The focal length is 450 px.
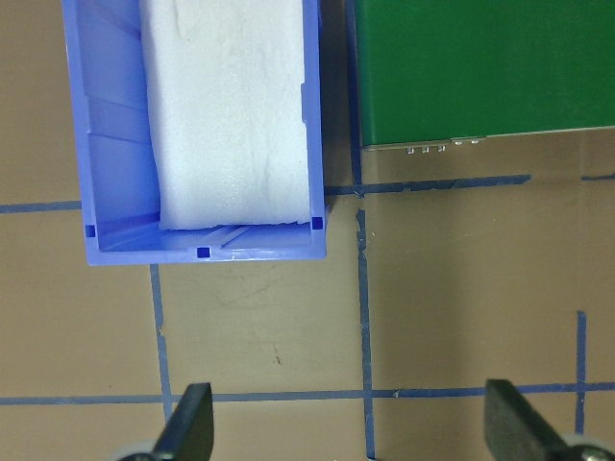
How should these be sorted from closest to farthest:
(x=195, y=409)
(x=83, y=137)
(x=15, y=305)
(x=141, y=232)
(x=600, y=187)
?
(x=195, y=409) → (x=83, y=137) → (x=141, y=232) → (x=600, y=187) → (x=15, y=305)

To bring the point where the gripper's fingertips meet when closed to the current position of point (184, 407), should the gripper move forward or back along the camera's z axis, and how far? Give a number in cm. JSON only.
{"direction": "back", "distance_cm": 3.3}

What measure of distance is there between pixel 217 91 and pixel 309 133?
6.15 inches

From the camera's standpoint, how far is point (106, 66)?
0.395 meters

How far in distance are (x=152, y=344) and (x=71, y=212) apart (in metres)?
0.180

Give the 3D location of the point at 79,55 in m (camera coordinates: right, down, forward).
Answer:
(-0.187, -0.143, 0.359)

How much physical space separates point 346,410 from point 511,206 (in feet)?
0.980

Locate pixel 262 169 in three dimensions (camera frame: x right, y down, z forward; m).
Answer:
(-0.049, -0.065, 0.463)

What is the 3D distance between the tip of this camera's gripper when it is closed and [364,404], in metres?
0.394

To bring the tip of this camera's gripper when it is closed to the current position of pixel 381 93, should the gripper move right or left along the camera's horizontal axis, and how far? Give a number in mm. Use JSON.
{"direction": "right", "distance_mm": 53}

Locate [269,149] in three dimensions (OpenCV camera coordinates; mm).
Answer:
(-42, -86, 460)

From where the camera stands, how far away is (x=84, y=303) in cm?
52.8

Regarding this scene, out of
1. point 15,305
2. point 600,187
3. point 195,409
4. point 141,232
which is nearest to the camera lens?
point 195,409

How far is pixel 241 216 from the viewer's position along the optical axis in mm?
470

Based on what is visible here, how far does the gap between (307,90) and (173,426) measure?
11.10 inches

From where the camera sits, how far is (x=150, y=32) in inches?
17.87

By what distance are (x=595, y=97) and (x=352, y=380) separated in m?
0.380

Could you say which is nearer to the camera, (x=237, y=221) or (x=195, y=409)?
(x=195, y=409)

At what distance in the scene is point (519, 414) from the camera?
0.121 meters

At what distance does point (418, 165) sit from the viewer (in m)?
0.484

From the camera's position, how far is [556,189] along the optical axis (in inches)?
18.86

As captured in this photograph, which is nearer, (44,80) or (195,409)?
(195,409)

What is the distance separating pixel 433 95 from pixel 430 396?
33.5 centimetres

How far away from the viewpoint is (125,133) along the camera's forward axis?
423mm

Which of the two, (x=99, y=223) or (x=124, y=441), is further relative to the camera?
(x=124, y=441)

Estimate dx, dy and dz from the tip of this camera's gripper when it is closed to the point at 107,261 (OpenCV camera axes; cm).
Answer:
(-18.3, -3.3, 21.4)

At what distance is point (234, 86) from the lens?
45.4cm
